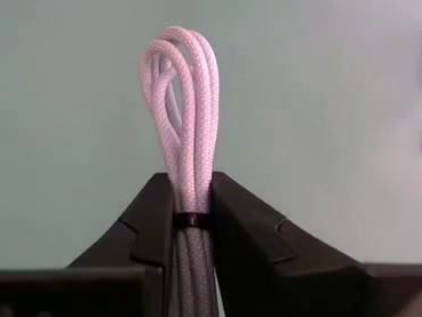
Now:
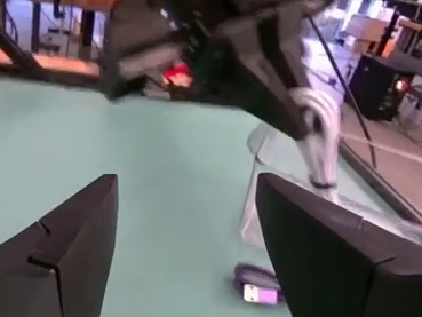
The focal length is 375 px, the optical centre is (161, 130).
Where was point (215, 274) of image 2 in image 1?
[418, 126]
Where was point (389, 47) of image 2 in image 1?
out of view
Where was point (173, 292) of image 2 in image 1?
[379, 145]
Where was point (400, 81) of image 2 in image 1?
out of view
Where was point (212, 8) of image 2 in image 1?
out of view
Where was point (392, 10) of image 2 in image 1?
out of view
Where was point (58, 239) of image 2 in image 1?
on the gripper
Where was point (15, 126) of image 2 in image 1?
out of view
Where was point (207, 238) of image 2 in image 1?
[397, 86]
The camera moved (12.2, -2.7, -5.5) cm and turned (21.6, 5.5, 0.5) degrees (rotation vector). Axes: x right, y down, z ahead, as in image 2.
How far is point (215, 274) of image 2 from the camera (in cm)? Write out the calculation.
Same point in image 1: (418, 126)
Lens distortion: small
Without the rotation = (418, 126) rotated by (-21.6, -5.5, -0.5) degrees = (383, 267)
Disparity in x = 383 - 215 = 168 px
Pixels from centre = 383 - 161 = 222 px
Depth = (focal length * move right - pixels from centre * move ahead) / disparity = (375 * 12.2 - 222 * (-5.5)) / 168 = (4575 - (-1221)) / 168 = 5796 / 168 = 34.5 cm
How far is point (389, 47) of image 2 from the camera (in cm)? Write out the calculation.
Same point in image 1: out of view, so can't triangulate
Estimated depth ≈ 352.5 cm
